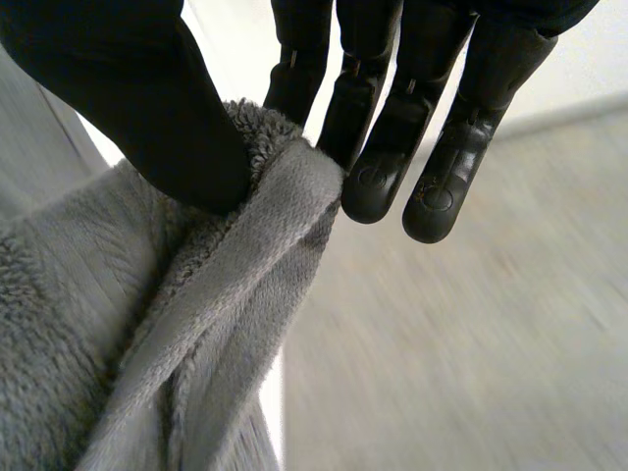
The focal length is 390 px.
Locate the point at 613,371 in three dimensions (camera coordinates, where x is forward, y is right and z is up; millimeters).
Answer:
(514, 407, -187)

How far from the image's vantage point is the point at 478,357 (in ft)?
1.866

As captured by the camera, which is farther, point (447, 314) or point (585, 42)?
point (585, 42)

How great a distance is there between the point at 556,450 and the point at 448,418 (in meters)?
0.130

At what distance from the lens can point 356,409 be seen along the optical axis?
0.575 metres

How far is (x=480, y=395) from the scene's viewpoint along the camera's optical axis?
1.773 ft

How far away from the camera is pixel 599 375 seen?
1.693ft

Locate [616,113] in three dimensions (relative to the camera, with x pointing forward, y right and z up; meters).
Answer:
(0.798, 0.638, 0.248)

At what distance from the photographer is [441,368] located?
22.62 inches

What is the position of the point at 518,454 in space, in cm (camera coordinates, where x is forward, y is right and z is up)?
(49.3, 26.8, -28.7)

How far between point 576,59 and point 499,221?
1.470ft

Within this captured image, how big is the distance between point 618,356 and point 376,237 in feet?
1.357

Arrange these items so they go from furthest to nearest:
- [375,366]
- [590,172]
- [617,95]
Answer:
[617,95] > [590,172] > [375,366]

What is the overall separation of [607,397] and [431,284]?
0.275m

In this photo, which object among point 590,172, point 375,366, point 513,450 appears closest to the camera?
point 513,450

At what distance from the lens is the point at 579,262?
614 millimetres

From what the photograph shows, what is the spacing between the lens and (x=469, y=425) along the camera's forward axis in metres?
0.525

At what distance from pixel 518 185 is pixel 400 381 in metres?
0.451

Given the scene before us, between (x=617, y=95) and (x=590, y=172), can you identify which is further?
(x=617, y=95)

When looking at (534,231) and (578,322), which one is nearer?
(578,322)

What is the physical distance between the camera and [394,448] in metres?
0.534

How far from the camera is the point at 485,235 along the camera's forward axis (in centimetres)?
70.0

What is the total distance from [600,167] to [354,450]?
26.52 inches
